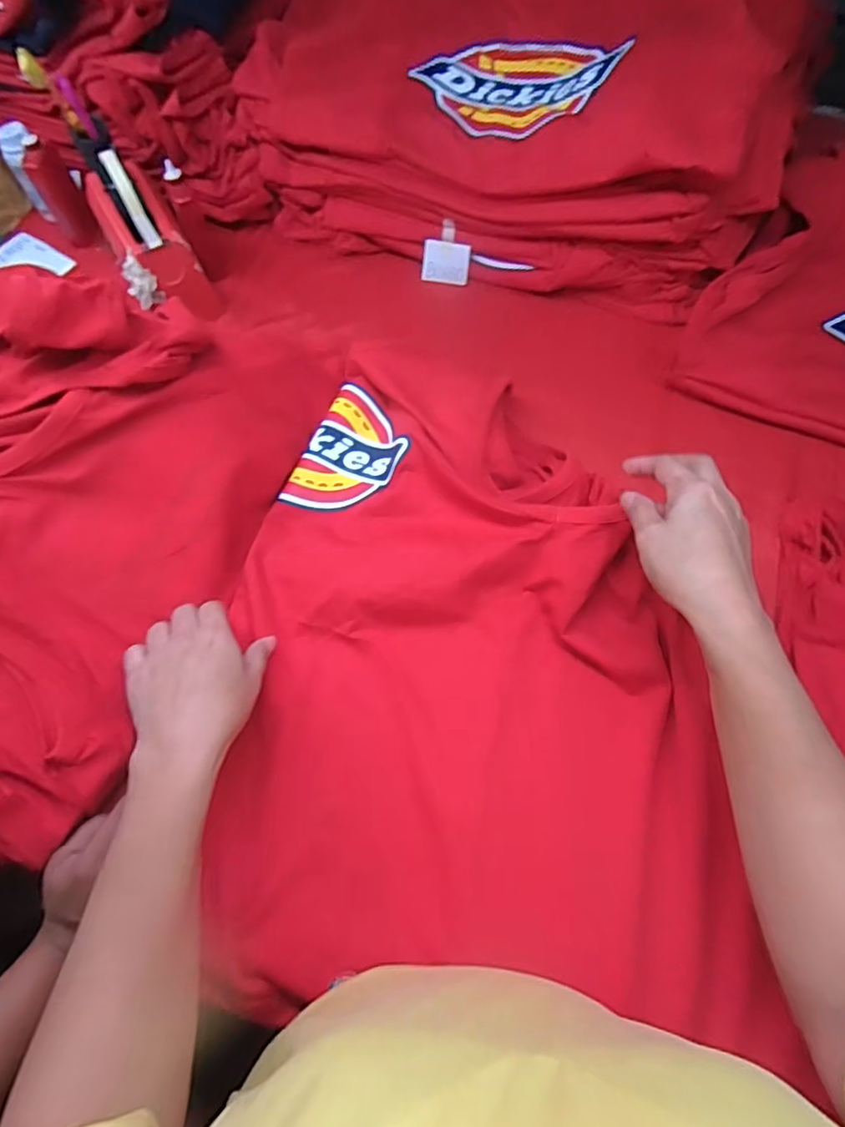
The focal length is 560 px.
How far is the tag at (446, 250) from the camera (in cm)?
65.1
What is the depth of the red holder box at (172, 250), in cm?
61.2
